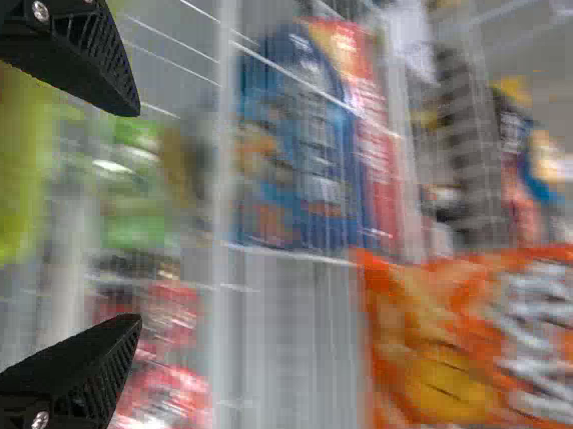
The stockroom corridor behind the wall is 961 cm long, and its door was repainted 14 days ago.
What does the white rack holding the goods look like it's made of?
It seems to be made of white-coated metal wire.
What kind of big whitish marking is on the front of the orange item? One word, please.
Lettering
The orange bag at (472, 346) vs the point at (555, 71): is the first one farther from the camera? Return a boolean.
False
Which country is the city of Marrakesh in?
Marrakesh is in Morocco.
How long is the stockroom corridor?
961 cm
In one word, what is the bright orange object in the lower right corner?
Bag
